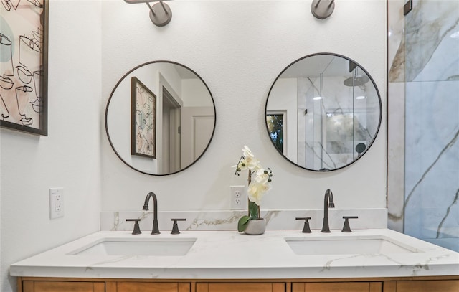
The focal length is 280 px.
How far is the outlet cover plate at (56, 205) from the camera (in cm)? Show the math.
Opposite edges: (56, 187), (56, 218)
Actual size ~ 13.0 cm
Size in pixels = 218 - 187 = 31 px
Distance = focal length * actual size / size in pixels = 280 * 13.0 / 31 = 117.4 cm
